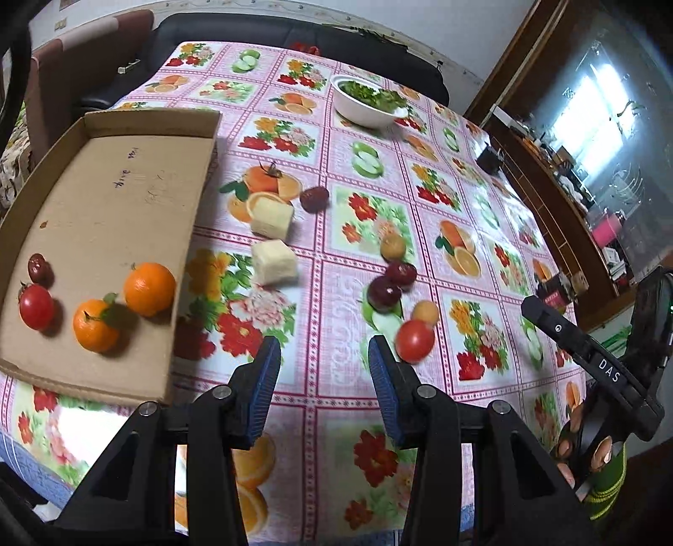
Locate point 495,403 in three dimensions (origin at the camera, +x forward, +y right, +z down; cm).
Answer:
(6.4, 5.7, 4.2)

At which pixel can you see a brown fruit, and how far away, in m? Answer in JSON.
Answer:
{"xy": [393, 246], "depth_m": 0.237}

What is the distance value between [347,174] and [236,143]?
144 millimetres

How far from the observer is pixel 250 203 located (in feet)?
0.772

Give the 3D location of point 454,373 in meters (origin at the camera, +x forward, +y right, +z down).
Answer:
(0.206, 0.120, 0.090)

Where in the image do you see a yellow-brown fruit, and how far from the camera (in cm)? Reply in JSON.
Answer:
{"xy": [425, 313], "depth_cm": 20.7}

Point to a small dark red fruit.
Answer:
(40, 269)

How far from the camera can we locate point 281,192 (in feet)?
0.836

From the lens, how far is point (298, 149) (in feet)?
0.996

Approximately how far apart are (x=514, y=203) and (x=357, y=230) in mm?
464

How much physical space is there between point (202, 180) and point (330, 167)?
17.1 centimetres

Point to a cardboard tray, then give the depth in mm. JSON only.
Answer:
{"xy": [126, 202], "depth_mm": 182}

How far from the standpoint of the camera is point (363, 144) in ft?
1.182

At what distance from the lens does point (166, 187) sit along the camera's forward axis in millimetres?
207

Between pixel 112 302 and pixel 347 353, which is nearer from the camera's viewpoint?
pixel 112 302

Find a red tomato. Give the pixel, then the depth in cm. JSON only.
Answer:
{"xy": [414, 340], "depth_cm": 18.4}

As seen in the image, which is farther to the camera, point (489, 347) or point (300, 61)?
point (300, 61)

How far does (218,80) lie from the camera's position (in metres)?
0.350

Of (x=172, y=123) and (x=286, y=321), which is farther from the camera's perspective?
(x=172, y=123)

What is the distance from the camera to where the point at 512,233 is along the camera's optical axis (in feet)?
1.286

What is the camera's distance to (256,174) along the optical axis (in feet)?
0.847

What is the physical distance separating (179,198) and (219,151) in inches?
3.67
